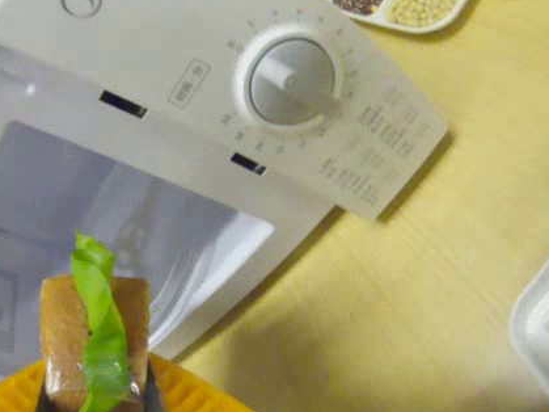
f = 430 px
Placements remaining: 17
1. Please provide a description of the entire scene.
A white appliance resembling a microwave, with a grey dial and a dark window, lies at an angle across a pale yellow surface. At the lower left, an orange gripper holds a brown, bread-like item with a green leafy strip. Parts of white containers are visible at the top and right edges, and the one at the top holds small grains or beans.
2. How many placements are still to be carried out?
17 placements
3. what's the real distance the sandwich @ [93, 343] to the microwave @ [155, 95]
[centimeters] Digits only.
10.3
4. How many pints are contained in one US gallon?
One US gallon contains eight US pints.
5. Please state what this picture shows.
The picture shows an orange gripper holding a brown, bread-like item with a green strip in front of a white appliance with a dial, on a yellowish surface.
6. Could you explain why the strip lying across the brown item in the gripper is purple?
The strip across the brown item is green, not purple.
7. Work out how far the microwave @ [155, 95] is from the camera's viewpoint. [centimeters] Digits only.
15.0
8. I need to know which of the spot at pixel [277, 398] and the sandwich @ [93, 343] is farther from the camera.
spot at pixel [277, 398]
